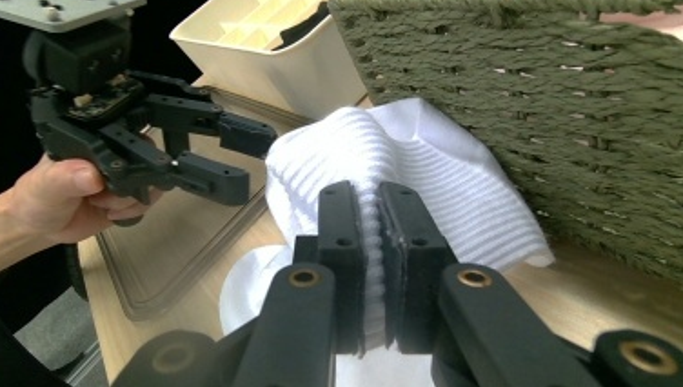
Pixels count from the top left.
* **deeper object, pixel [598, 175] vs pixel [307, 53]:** pixel [307, 53]
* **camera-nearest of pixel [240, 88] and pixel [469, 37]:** pixel [469, 37]
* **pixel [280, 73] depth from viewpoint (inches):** 11.8
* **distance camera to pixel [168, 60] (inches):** 49.0
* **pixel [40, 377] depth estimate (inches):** 17.2
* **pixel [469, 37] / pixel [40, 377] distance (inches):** 21.9
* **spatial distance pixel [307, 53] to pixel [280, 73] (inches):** 1.3
